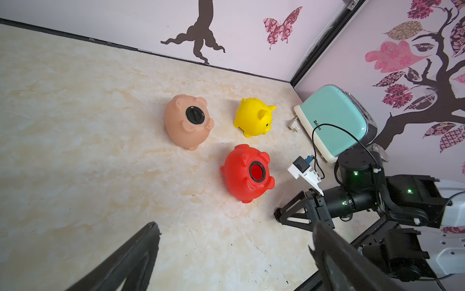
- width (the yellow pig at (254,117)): 10.9 centimeters.
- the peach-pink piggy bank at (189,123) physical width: 10.0 centimeters.
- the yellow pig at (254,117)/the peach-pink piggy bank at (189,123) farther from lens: The yellow pig.
